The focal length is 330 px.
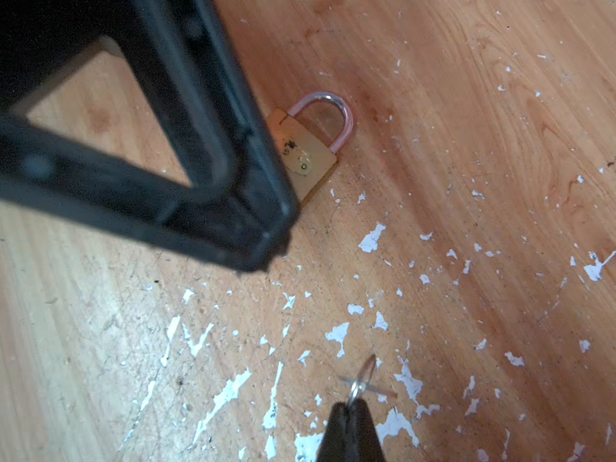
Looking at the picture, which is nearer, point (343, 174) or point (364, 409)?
point (364, 409)

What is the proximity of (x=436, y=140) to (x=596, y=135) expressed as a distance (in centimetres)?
12.0

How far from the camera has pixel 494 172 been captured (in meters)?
0.202

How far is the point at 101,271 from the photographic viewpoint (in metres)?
0.190

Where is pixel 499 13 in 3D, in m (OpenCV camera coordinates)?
(0.149, -0.158, 0.237)

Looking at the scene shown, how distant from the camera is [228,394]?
17.2 centimetres

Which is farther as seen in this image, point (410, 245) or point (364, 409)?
point (410, 245)

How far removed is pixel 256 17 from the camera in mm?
235

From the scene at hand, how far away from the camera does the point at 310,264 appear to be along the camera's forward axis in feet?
0.618

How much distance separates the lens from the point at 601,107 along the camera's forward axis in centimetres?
21.4

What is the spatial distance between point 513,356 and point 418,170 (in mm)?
117

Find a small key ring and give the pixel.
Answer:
(354, 389)

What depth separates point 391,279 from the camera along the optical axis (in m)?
0.185

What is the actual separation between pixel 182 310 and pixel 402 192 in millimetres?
140

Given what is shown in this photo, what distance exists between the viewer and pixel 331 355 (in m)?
0.175

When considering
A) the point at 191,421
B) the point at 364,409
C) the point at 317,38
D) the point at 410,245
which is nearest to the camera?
the point at 364,409

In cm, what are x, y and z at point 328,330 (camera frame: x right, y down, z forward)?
(1.2, 5.1, 17.9)

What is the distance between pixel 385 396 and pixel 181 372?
0.345ft
